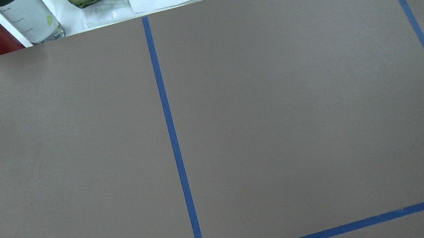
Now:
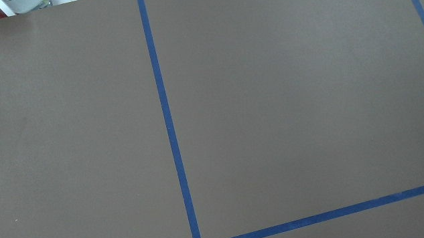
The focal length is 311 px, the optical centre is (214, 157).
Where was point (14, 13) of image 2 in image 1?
[30, 43]
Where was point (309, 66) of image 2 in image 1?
[309, 86]
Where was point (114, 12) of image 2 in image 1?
[122, 41]
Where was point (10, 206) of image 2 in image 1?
[27, 227]
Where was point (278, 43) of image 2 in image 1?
[279, 65]
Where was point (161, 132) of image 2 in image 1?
[168, 153]
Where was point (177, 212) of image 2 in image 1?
[184, 230]
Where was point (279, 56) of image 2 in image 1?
[280, 78]
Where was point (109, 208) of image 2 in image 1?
[119, 228]
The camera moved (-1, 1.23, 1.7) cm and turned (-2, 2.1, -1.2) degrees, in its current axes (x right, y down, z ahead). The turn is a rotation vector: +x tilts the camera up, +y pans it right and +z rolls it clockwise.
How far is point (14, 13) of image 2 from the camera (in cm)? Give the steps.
Match in image 1: (30, 43)
Lens distortion: small
With the camera's turn undone = (30, 43) rotated by (2, -2.1, 1.2) degrees = (14, 24)
Disparity in y = 24 - 13 = 11 px
Pixels from centre = 24 - 157 = -133 px
Depth = (focal length * move down - pixels from centre * move ahead) / disparity = (311 * 1.23 - (-133) * 1.7) / 11 = (382.53 - (-226.1)) / 11 = 608.63 / 11 = 55.3 cm
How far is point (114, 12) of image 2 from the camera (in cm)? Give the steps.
Match in image 1: (122, 41)
Lens distortion: small
With the camera's turn undone = (122, 41) rotated by (2, -2.1, 1.2) degrees = (111, 25)
Disparity in y = 25 - 12 = 13 px
Pixels from centre = 25 - 157 = -132 px
Depth = (focal length * move down - pixels from centre * move ahead) / disparity = (311 * 1.23 - (-132) * 1.7) / 13 = (382.53 - (-224.4)) / 13 = 606.93 / 13 = 46.7 cm
